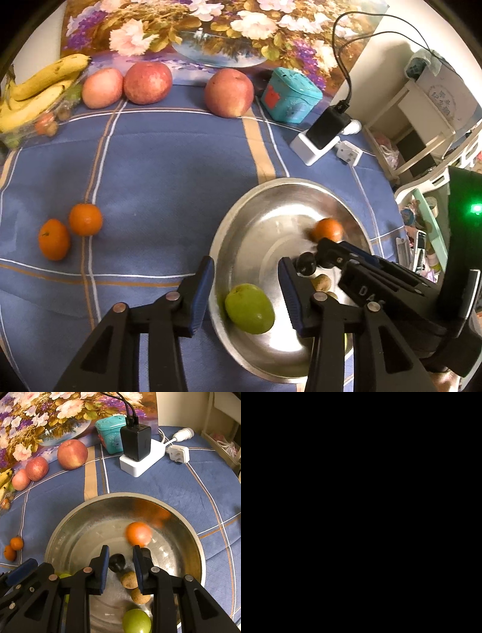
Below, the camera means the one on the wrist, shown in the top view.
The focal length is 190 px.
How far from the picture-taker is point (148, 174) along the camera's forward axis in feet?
0.596

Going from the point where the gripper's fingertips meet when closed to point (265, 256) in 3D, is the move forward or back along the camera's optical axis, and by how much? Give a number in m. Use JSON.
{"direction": "forward", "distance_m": 0.065}

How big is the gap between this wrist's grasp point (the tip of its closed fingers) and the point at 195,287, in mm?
52

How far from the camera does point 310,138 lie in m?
0.261

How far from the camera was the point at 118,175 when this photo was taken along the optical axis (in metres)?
0.168

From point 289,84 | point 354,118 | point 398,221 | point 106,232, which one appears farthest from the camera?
point 354,118

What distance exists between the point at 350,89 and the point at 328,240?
0.699ft

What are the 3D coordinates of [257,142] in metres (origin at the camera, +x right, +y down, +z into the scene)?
(0.021, -0.102, 0.257)

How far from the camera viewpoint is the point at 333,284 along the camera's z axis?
0.213 m

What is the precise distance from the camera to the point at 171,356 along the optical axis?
43 mm

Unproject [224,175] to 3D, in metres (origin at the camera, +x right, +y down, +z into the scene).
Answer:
(-0.022, -0.043, 0.213)

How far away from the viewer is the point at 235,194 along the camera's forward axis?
20.7 cm

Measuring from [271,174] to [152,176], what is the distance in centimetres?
14.4

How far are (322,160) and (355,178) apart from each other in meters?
0.093

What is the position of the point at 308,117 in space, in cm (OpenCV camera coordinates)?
(14.3, -21.1, 35.5)

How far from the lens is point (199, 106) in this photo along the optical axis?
0.251 metres

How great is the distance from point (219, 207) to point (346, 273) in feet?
0.462

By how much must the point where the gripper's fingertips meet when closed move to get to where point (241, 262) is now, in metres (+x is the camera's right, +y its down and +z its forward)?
(-0.002, 0.016, 0.052)

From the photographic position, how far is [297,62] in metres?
0.262

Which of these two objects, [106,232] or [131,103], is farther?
[131,103]

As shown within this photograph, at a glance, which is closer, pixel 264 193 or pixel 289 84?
pixel 264 193

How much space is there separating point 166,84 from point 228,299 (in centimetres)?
28.3

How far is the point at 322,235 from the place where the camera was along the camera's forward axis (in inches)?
8.20

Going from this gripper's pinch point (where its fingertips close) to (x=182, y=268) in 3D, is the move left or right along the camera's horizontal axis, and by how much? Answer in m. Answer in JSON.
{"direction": "left", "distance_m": 0.057}

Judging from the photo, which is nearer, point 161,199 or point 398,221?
point 161,199

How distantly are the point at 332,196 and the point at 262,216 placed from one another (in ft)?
0.341

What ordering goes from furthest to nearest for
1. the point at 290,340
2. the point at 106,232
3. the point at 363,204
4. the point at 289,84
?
1. the point at 363,204
2. the point at 289,84
3. the point at 290,340
4. the point at 106,232
